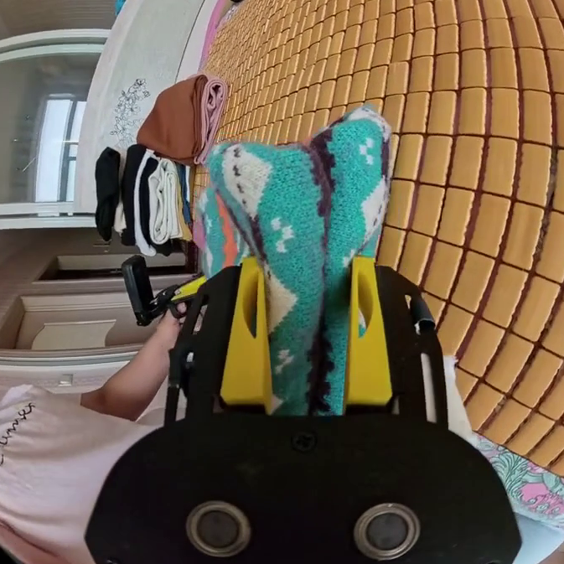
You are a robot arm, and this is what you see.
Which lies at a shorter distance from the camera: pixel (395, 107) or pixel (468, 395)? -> pixel (468, 395)
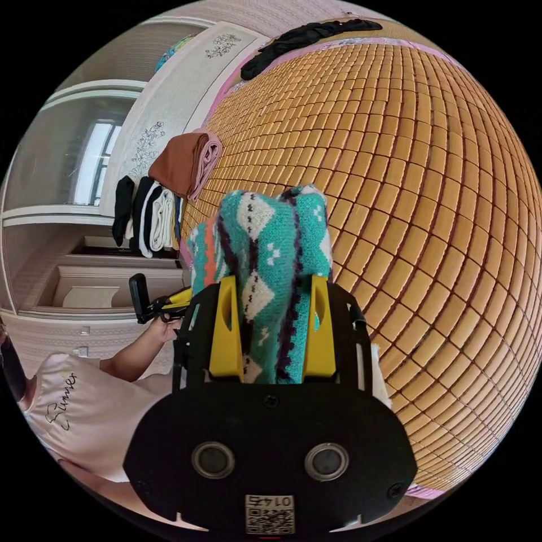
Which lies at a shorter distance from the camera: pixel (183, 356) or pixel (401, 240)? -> pixel (183, 356)
